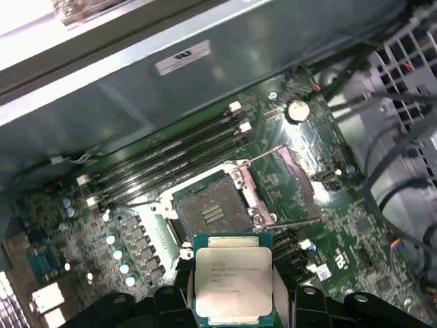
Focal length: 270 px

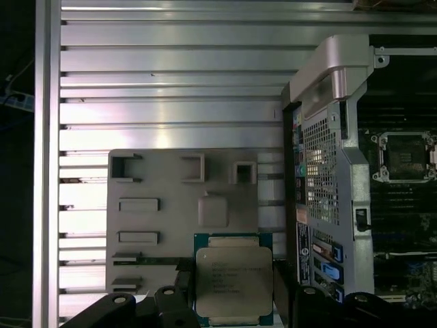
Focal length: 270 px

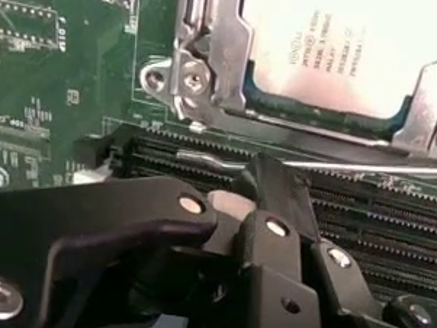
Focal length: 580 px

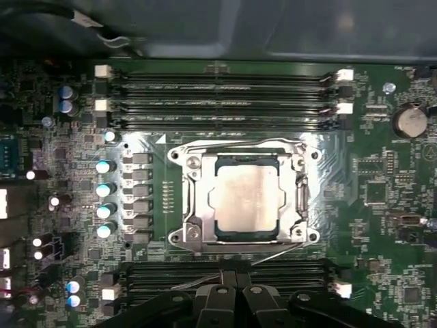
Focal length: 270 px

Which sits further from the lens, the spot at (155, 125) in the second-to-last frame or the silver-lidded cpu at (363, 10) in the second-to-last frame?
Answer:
The spot at (155, 125) in the second-to-last frame
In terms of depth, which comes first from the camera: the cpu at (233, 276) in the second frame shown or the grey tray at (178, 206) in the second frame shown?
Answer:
The cpu
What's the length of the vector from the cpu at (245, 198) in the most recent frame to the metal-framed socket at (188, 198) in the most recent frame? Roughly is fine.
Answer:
4 cm
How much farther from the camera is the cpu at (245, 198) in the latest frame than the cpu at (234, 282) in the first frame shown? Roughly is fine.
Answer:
3 cm
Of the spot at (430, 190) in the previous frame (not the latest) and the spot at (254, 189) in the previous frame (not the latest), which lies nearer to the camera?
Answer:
The spot at (254, 189) in the previous frame (not the latest)
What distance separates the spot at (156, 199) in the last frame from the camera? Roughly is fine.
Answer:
18 cm
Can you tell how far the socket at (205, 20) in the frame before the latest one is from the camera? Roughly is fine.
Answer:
15 cm
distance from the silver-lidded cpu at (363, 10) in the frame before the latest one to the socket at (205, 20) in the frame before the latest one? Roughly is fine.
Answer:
4 cm
